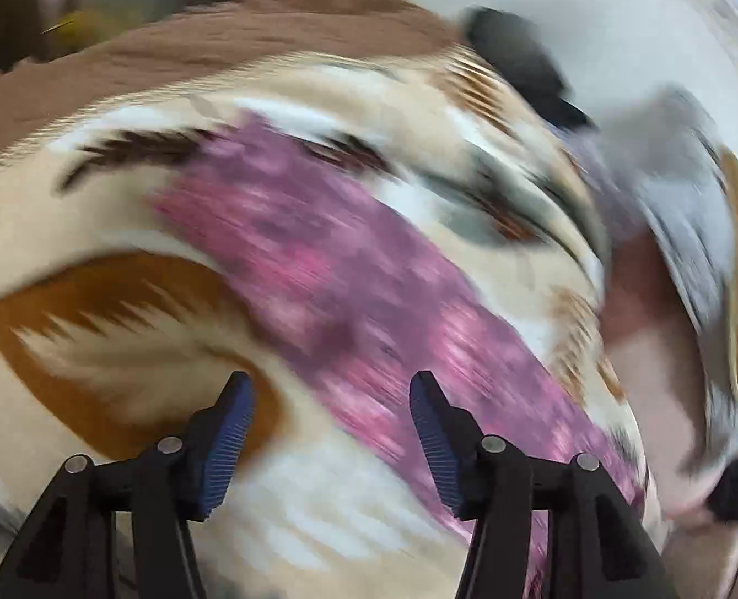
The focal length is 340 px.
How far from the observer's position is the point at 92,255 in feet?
0.37

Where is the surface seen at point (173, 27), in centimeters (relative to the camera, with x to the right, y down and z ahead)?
(-15.1, -22.2, 17.3)

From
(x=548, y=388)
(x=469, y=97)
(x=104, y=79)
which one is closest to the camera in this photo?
(x=104, y=79)

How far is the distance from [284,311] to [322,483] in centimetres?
8.2

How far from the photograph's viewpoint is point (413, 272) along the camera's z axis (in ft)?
0.63

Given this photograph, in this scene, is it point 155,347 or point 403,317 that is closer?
point 155,347

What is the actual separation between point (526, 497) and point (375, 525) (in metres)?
0.11

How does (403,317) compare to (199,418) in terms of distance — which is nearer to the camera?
(199,418)

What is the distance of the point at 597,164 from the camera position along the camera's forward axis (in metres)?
0.36

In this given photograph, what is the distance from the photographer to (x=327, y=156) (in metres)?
0.20

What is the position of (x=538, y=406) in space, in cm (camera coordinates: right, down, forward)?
(12.4, 7.7, 21.6)

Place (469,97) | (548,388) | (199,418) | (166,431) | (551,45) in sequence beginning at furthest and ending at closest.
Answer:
1. (551,45)
2. (469,97)
3. (548,388)
4. (166,431)
5. (199,418)

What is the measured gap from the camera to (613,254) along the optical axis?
376 mm

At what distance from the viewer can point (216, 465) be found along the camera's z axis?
7.2cm

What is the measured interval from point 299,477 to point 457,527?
0.339 feet

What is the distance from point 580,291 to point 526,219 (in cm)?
10.8

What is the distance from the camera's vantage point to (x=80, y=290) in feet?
0.35

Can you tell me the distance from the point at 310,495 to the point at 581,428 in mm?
248

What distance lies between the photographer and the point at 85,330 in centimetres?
10.4

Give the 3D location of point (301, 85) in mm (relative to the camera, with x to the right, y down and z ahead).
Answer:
(-44, -151, 201)

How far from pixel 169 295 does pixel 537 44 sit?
0.65 metres

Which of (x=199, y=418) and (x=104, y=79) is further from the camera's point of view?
(x=104, y=79)

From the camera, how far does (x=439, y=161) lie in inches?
9.37
